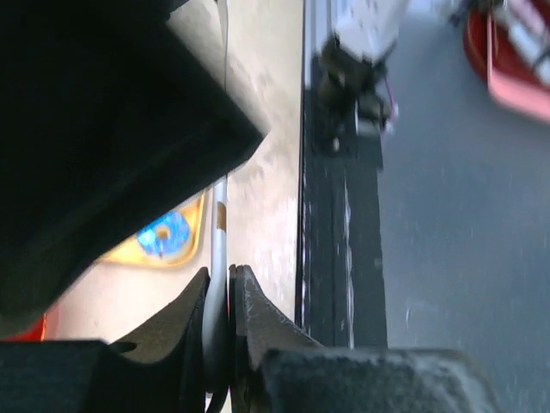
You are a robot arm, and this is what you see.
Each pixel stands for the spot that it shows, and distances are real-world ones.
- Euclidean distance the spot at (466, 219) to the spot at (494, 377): 22 centimetres
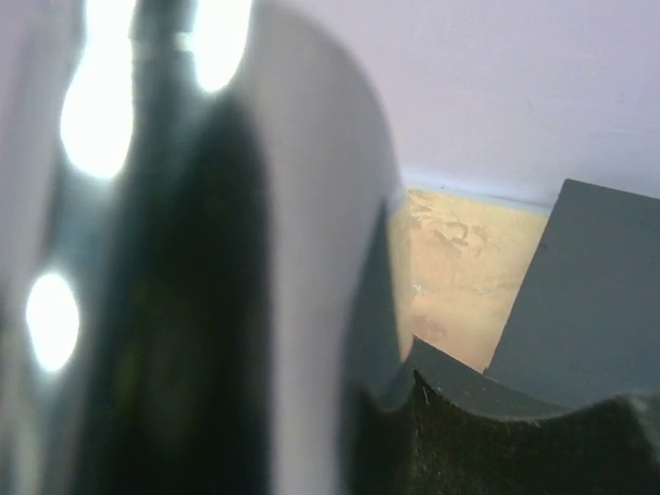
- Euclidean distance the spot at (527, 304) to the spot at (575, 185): 16 centimetres
